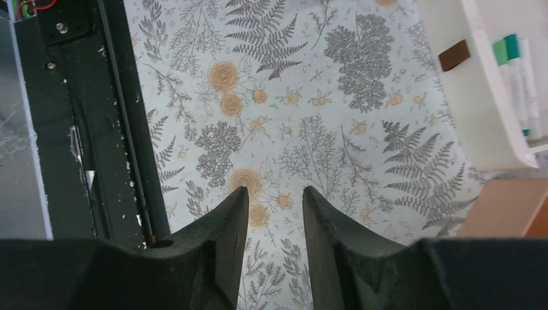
**Question:** What's the camera's distance to the spot at (369, 236)?
(A) 4.3 cm
(B) 8.2 cm
(C) 2.3 cm
(D) 15.4 cm
**Answer:** B

**Question:** Of the spot at (205, 261) and the spot at (66, 194), which one is farther from the camera?
(A) the spot at (66, 194)
(B) the spot at (205, 261)
**Answer:** A

**Question:** How much is the distance from the spot at (289, 181) to the spot at (57, 197)?
(A) 15.8 cm
(B) 31.0 cm
**Answer:** B

